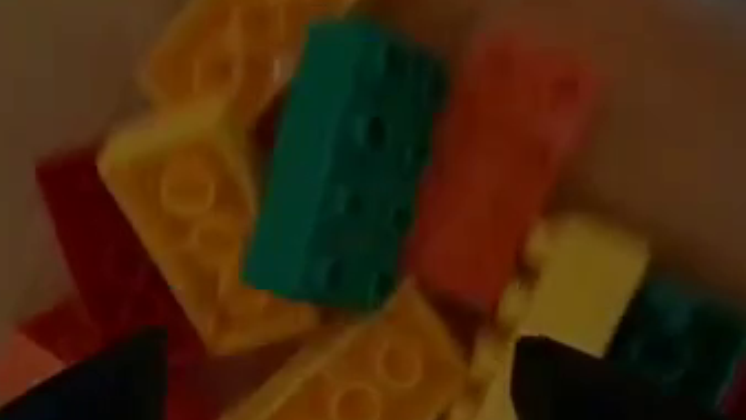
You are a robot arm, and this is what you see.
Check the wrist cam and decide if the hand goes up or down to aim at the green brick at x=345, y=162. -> up
